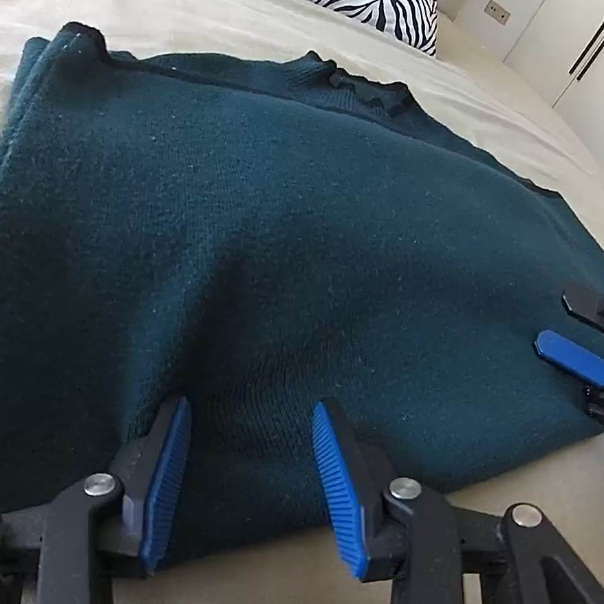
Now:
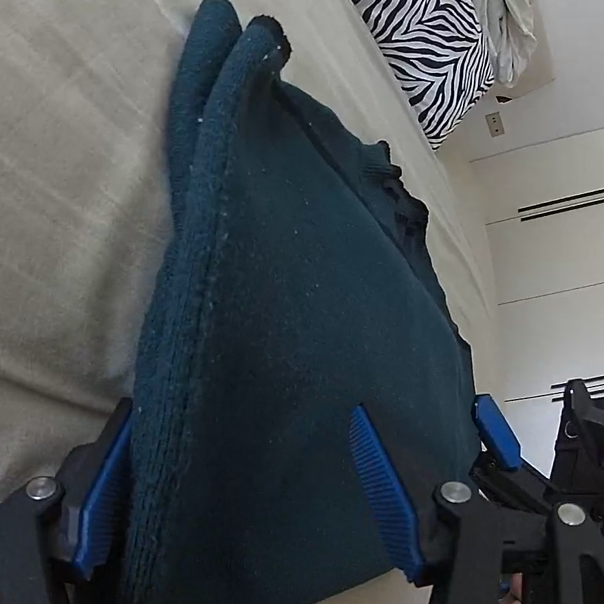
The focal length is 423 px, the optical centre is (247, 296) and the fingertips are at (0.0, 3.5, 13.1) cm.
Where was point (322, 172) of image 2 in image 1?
[198, 93]
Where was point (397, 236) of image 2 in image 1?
[372, 116]
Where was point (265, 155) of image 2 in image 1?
[103, 105]
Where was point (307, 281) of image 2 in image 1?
[173, 166]
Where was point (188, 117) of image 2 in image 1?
[10, 116]
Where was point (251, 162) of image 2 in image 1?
[82, 114]
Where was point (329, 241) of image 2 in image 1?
[220, 134]
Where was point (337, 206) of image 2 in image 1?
[228, 109]
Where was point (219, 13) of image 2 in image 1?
[35, 47]
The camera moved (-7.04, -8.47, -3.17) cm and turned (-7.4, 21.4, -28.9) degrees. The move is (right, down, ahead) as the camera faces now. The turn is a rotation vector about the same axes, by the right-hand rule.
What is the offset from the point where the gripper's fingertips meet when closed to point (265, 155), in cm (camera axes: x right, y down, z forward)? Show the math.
In image 1: (103, 105)
Lens distortion: too large to triangulate
Estimated depth: about 16.5 cm
Right of the camera: about 0.7 cm
Down from the camera: about -5.7 cm
Offset = (right, down, depth) - fingertips = (0.7, -5.7, 16.5) - (0.0, 3.5, 13.1) = (0.7, -9.2, 3.4) cm
If I closed now, would that point be between the fingertips? no
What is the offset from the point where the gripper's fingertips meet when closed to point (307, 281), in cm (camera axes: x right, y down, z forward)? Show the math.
In image 1: (173, 166)
Lens distortion: small
Without the rotation = (173, 166) rotated by (7.4, -21.4, 28.9) degrees = (94, 19)
Disparity in y = 19 - 281 = -262 px
Pixels from centre = 19 - 296 = -277 px
Depth = (focal length * move down - pixels from centre * move ahead) / disparity = (423 * (-8.47) - (-277) * (-3.17)) / (-262) = (-3582.81 - 878.09) / (-262) = -4460.9 / (-262) = 17.0 cm
Right of the camera = (x - centre x) * depth / focal length = (307 - 247) * 17.0 / 423 = 2.4 cm
Down from the camera = (y - centre y) * depth / focal length = (281 - 296) * 17.0 / 423 = -0.6 cm
Offset = (right, down, depth) - fingertips = (2.4, -0.6, 17.0) - (0.0, 3.5, 13.1) = (2.4, -4.1, 3.9) cm
If I closed now, would that point be between the fingertips? no
